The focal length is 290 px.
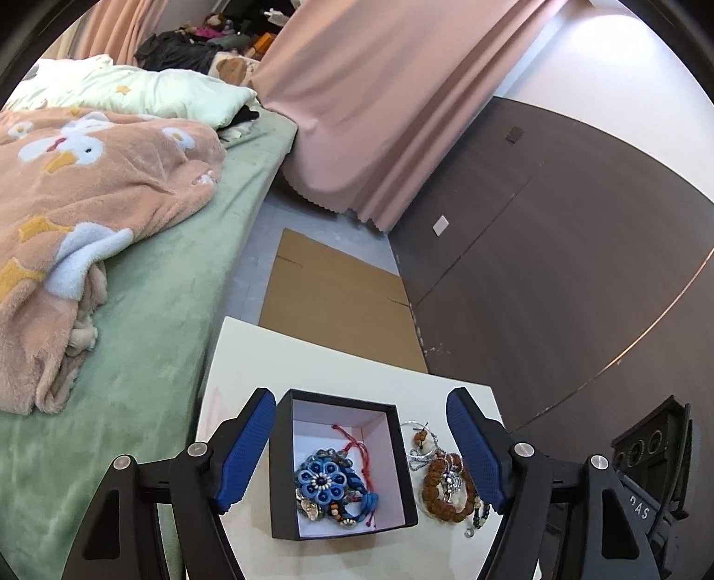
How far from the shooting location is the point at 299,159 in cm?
127.3

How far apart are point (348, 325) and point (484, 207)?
0.757m

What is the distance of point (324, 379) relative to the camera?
0.294 m

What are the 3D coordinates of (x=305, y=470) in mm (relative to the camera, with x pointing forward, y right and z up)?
(197, -43, -146)

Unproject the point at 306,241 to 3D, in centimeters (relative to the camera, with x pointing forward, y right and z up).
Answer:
(130.0, -23.2, 22.5)

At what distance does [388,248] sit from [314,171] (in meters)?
0.644

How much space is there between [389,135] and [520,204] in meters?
0.707

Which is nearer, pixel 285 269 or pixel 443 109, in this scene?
pixel 285 269

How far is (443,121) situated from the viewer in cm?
126.9

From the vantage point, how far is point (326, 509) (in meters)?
0.180

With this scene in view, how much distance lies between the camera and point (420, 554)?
18.4cm

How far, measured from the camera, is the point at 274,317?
2.943 ft

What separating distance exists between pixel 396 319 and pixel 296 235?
59.4 cm

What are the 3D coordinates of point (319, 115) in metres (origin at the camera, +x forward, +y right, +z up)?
(1.214, -0.185, 0.866)

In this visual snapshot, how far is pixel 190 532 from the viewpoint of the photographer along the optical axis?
3.7cm

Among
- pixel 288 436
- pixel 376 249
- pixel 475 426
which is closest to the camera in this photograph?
pixel 475 426

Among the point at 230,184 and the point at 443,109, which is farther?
the point at 443,109

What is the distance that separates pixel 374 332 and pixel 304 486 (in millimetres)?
920

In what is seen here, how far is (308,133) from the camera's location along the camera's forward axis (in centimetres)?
121.2

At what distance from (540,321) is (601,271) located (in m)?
0.246

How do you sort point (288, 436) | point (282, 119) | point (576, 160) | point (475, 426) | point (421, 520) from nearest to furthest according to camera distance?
1. point (475, 426)
2. point (288, 436)
3. point (421, 520)
4. point (576, 160)
5. point (282, 119)

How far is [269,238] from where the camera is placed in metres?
1.171

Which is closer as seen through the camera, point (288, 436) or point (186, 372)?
point (288, 436)
